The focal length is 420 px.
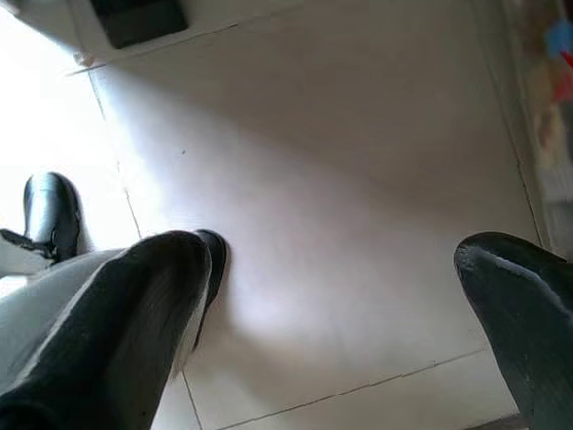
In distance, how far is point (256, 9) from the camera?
581mm

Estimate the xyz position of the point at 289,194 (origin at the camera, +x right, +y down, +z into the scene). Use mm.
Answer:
(5, -29, 606)

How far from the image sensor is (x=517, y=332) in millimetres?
77

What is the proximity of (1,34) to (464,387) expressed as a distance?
0.865 meters

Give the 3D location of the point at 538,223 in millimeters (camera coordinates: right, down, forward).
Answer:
(383, 13, 609)

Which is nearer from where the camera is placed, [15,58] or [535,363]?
[535,363]

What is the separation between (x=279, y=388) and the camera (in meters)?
0.633

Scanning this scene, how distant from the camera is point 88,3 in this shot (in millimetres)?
594

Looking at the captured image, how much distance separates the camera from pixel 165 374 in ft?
0.276

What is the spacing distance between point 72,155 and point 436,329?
601 mm

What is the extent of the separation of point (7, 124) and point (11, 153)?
0.042m

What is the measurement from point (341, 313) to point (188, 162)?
31.9cm

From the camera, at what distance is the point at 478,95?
0.594m

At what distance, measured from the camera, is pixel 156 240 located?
90mm

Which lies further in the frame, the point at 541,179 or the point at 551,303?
the point at 541,179

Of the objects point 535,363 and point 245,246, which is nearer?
point 535,363

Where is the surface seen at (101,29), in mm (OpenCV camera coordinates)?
(-264, -265, 595)

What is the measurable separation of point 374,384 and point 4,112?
68.4cm

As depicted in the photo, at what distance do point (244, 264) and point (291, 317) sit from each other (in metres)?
0.108

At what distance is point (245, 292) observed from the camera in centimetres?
62.6

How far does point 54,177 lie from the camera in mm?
612
